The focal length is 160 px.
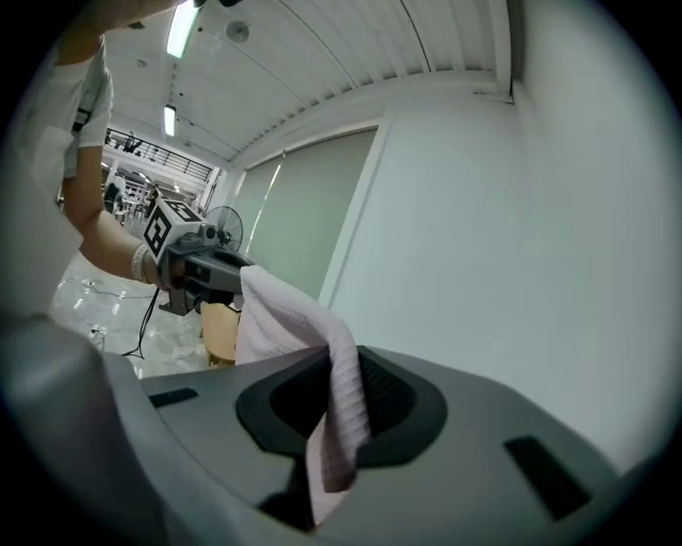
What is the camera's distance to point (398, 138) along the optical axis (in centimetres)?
86.7

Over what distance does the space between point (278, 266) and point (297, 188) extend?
0.90 metres

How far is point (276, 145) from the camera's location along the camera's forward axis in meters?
1.98

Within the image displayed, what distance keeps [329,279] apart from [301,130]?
1.94 m

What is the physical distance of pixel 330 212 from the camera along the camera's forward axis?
4.342ft

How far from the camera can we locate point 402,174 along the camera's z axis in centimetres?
82.5

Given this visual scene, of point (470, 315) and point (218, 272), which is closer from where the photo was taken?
point (218, 272)

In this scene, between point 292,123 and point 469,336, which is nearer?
point 469,336

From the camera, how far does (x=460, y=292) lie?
59.9 centimetres

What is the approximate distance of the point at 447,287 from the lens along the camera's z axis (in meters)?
0.64

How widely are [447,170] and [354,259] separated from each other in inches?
28.12

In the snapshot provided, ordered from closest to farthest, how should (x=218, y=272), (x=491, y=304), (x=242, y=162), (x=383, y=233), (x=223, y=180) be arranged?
(x=218, y=272), (x=491, y=304), (x=383, y=233), (x=242, y=162), (x=223, y=180)

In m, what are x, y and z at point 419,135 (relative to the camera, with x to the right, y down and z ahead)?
(0.478, -0.837, 0.784)

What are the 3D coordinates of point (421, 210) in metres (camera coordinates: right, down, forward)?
(0.396, -0.297, 0.745)

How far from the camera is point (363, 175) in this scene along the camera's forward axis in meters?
0.97

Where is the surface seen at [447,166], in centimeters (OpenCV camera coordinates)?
(55.2, -54.5, 68.5)

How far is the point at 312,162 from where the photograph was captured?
1.61 m

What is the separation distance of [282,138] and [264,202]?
0.96m

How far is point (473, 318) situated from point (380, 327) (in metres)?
0.43

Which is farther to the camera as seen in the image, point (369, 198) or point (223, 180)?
point (223, 180)

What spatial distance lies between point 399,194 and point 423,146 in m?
0.36

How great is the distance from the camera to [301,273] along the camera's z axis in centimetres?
142.0

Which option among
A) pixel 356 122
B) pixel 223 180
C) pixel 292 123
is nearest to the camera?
pixel 356 122
